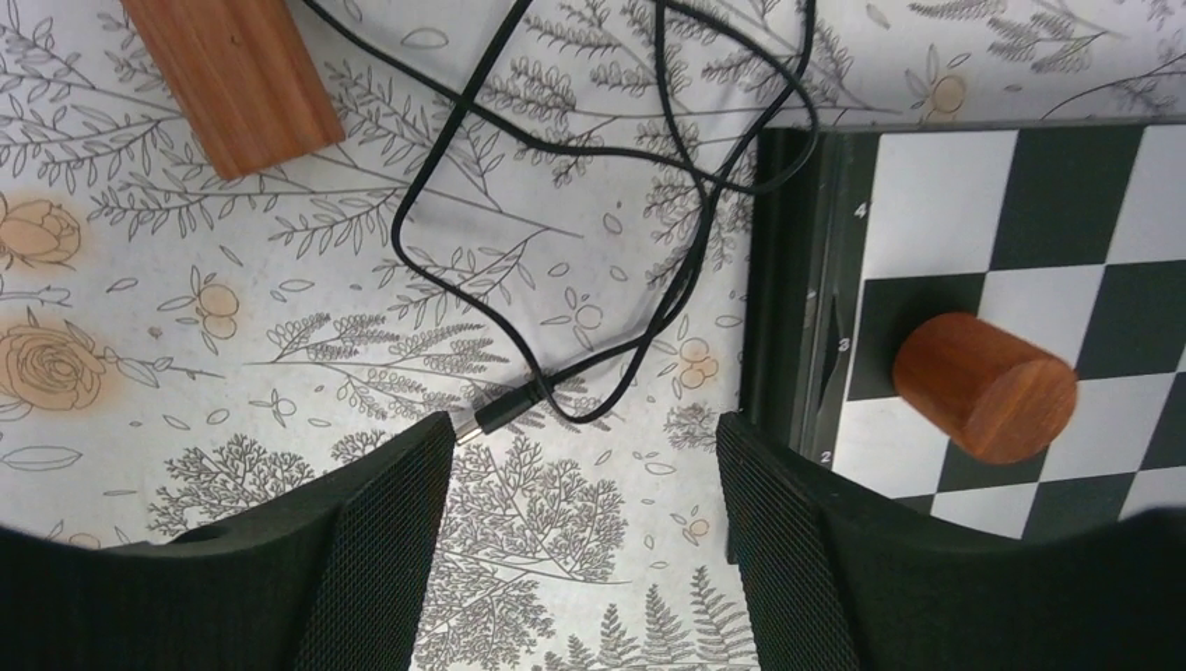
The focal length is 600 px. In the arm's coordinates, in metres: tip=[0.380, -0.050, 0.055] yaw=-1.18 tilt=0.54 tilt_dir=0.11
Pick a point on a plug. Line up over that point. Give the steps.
Plug: pixel (497, 415)
Where the gripper would land: (566, 353)
Error right in the image ≈ -0.022 m
Error up in the image ≈ -0.017 m
Image right, in the arm's axes = (cos(yaw), sin(yaw)) = (cos(-1.18), sin(-1.18)) = (0.381, -0.925)
Image up, in the arm's axes = (-sin(yaw), cos(yaw)) = (0.925, 0.381)
Move = error right · image right + error up · image up = -0.022 · (0.381, -0.925) + (-0.017) · (0.925, 0.381) = (-0.024, 0.014) m
New position = tip + move = (0.380, -0.050) + (-0.024, 0.014) = (0.356, -0.036) m
Length of the move = √((-0.024)² + 0.014²) = 0.028 m
Lined up before the move (within 0.02 m)? 0.028 ≥ 0.02, so no
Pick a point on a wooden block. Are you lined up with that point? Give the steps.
Wooden block: pixel (230, 69)
Where the gripper would land: (566, 353)
Error right in the image ≈ -0.078 m
Error up in the image ≈ 0.081 m
Image right, in the arm's axes = (cos(yaw), sin(yaw)) = (cos(-1.18), sin(-1.18)) = (0.381, -0.925)
Image up, in the arm's axes = (-sin(yaw), cos(yaw)) = (0.925, 0.381)
Move = error right · image right + error up · image up = -0.078 · (0.381, -0.925) + 0.081 · (0.925, 0.381) = (0.045, 0.103) m
New position = tip + move = (0.380, -0.050) + (0.045, 0.103) = (0.425, 0.053) m
Length of the move = √(0.045² + 0.103²) = 0.112 m
Lined up (within 0.02 m)? 0.112 ≥ 0.02, so no
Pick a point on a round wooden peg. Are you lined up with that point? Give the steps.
Round wooden peg: pixel (983, 389)
Where the gripper would land: (566, 353)
Error right in the image ≈ 0.088 m
Error up in the image ≈ 0.012 m (measured in the arm's xy plane; from this camera angle, the point appears below the landing spot)
Image right, in the arm's axes = (cos(yaw), sin(yaw)) = (cos(-1.18), sin(-1.18)) = (0.381, -0.925)
Image up, in the arm's axes = (-sin(yaw), cos(yaw)) = (0.925, 0.381)
Move = error right · image right + error up · image up = 0.088 · (0.381, -0.925) + 0.012 · (0.925, 0.381) = (0.045, -0.077) m
New position = tip + move = (0.380, -0.050) + (0.045, -0.077) = (0.425, -0.127) m
Length of the move = √(0.045² + (-0.077)²) = 0.089 m
Lined up (within 0.02 m)? 0.089 ≥ 0.02, so no
